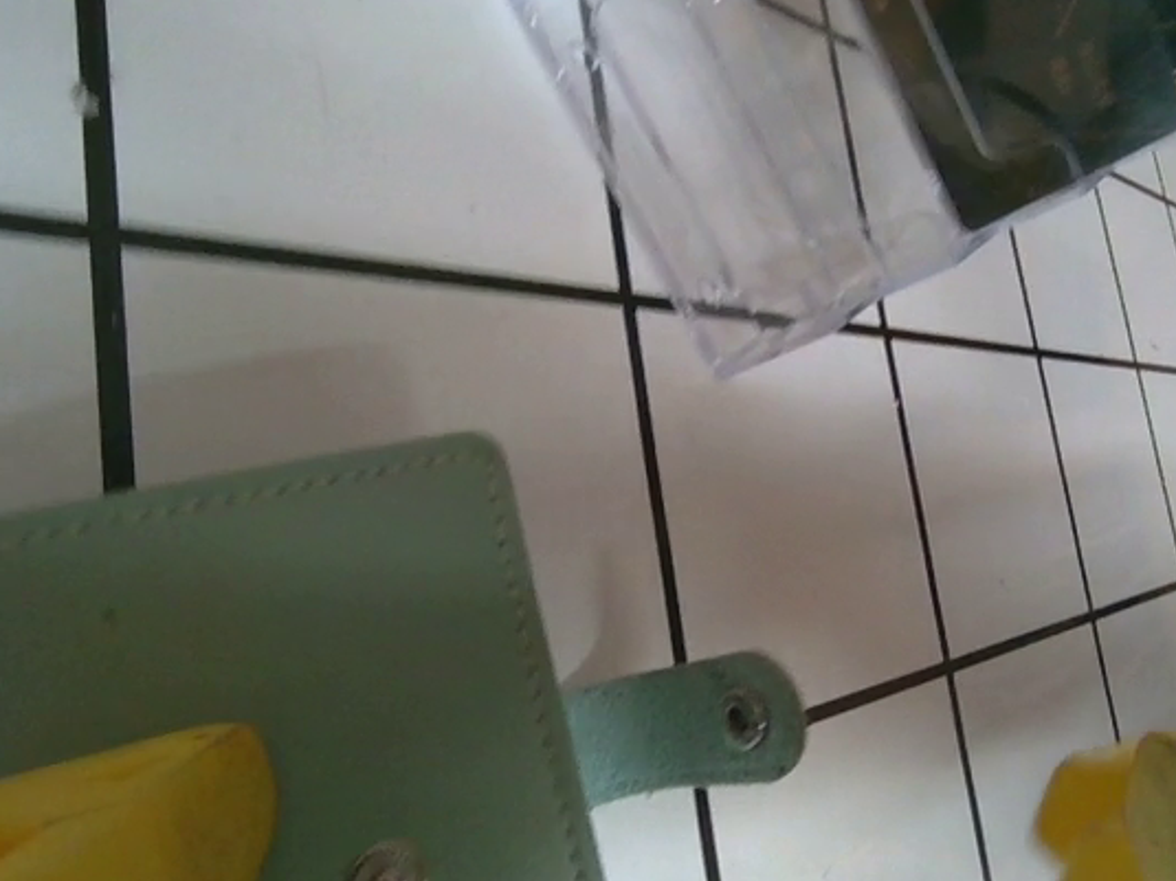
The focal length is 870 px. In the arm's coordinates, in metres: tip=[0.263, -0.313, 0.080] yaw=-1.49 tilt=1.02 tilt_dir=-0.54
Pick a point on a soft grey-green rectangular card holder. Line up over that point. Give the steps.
Soft grey-green rectangular card holder: at (273, 605)
Where the gripper would land: (578, 765)
Error right in the picture ≈ -0.035 m
Error up in the picture ≈ 0.018 m
Picture right, in the arm's axes = (cos(yaw), sin(yaw)) = (cos(-1.49), sin(-1.49)) = (0.081, -0.997)
Picture up, in the arm's axes = (-sin(yaw), cos(yaw)) = (0.997, 0.081)
Move = error right × picture right + error up × picture up = -0.035 × (0.081, -0.997) + 0.018 × (0.997, 0.081) = (0.015, 0.036) m
New position = tip + move = (0.263, -0.313) + (0.015, 0.036) = (0.278, -0.277) m
Length of the move = √(0.015² + 0.036²) = 0.039 m
Already lined up (within 0.02 m)? 0.039 ≥ 0.02, so no
